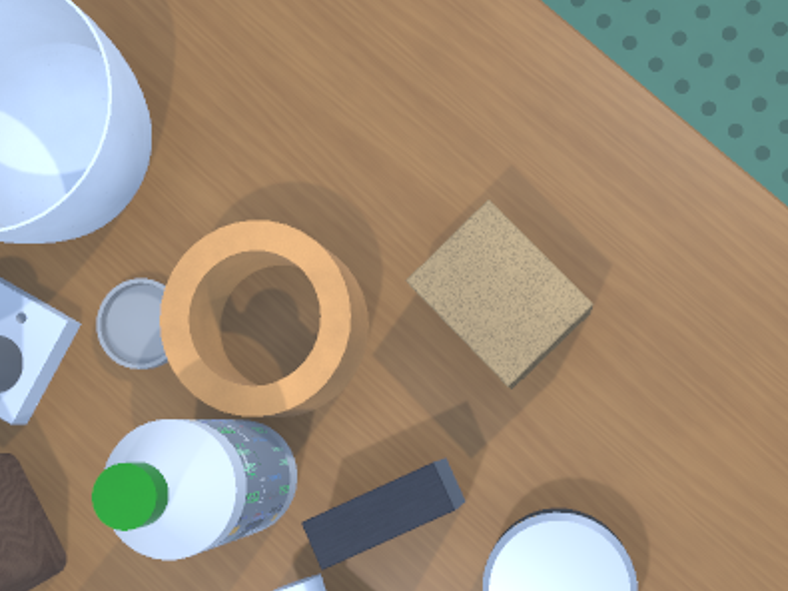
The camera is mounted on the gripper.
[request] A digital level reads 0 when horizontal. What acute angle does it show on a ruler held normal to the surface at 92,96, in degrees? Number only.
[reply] 90
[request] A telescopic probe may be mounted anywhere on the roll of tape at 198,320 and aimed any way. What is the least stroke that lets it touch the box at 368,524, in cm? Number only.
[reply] 6.0
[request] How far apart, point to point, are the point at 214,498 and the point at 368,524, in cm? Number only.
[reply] 8.7
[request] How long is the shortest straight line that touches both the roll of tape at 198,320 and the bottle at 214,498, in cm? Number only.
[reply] 0.5
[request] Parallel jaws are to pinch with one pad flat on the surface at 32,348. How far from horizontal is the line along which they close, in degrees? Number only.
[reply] 89
